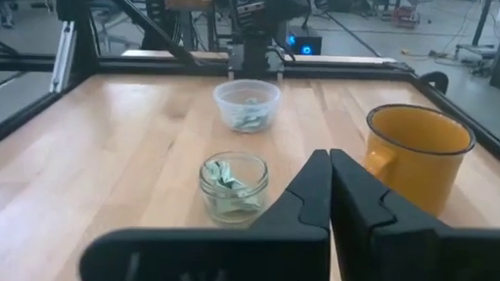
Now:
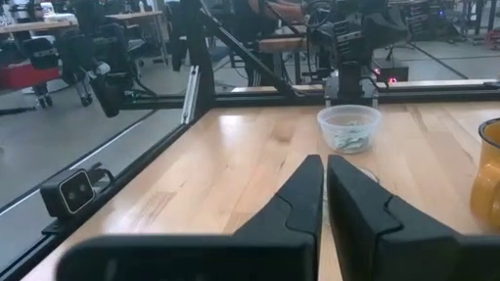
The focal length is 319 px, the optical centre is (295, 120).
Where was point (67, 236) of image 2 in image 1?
out of view
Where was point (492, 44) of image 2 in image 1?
[397, 21]
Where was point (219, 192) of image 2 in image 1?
[89, 180]
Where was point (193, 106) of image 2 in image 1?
[66, 71]
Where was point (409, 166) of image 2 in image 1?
[305, 148]
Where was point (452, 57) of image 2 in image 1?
[363, 30]
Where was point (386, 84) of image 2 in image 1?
[292, 57]
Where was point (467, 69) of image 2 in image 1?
[374, 43]
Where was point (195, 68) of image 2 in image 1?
[69, 24]
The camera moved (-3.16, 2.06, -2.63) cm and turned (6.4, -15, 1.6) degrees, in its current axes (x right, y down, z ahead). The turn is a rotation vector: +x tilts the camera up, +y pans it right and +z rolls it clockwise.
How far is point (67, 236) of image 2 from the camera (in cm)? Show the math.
Same point in image 1: out of view, so can't triangulate
Estimated depth ≈ 36.0 cm
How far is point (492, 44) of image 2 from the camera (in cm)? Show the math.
Same point in image 1: (397, 21)
Lens distortion: small
Without the rotation = (397, 21) rotated by (-6.4, 15, -1.6) degrees = (492, 45)
Parallax in y = 45 - 44 = 1 px, too small to triangulate
Estimated depth ≈ 437.1 cm
